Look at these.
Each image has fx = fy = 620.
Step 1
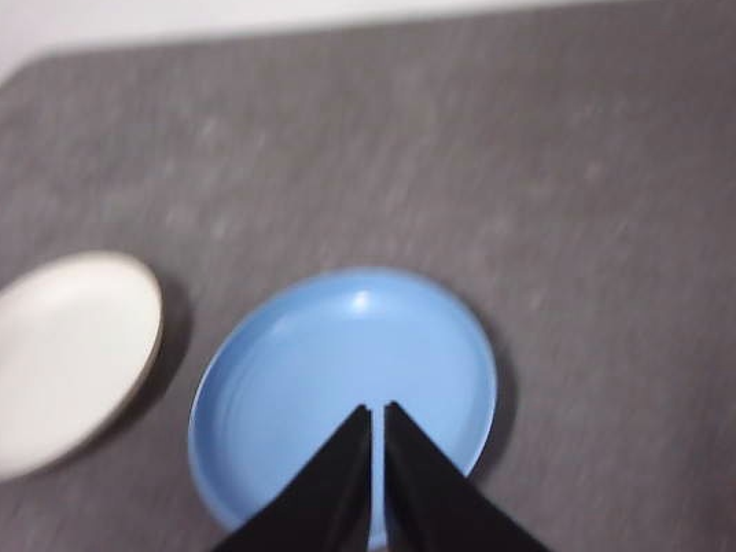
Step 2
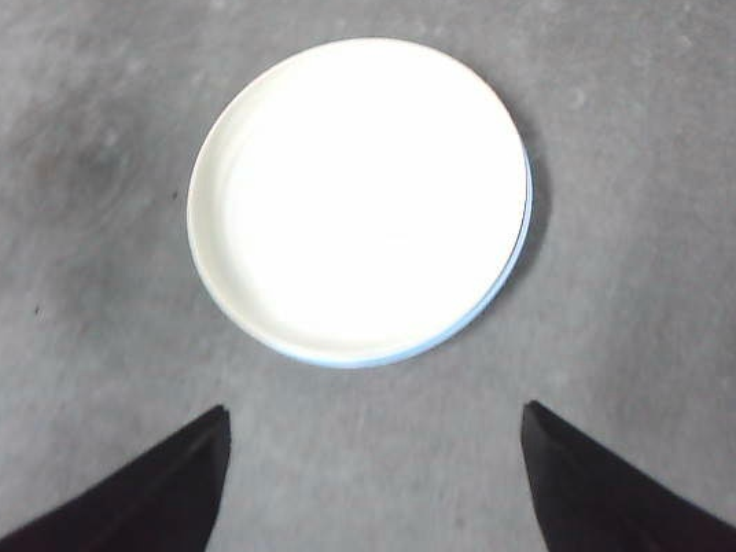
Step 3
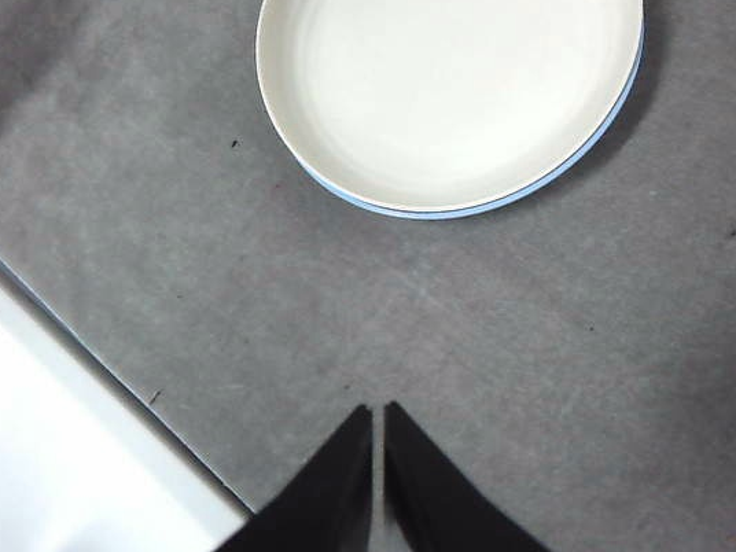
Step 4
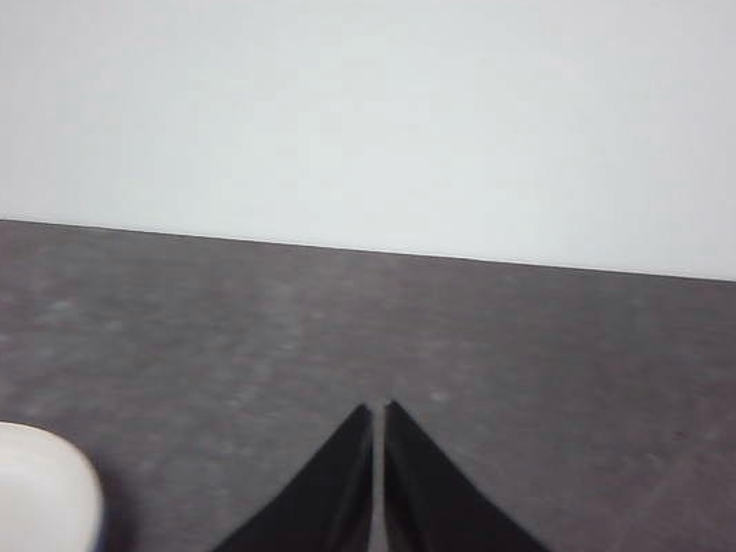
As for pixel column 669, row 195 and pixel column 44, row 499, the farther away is pixel column 669, row 195.
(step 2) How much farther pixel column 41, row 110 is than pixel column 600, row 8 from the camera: 9.1 cm.
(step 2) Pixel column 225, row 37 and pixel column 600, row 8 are 27.3 cm apart.
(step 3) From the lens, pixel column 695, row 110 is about 31.0 cm away.
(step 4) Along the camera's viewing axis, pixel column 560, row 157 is 68.9 cm out.
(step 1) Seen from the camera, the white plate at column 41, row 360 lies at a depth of 51.0 cm.
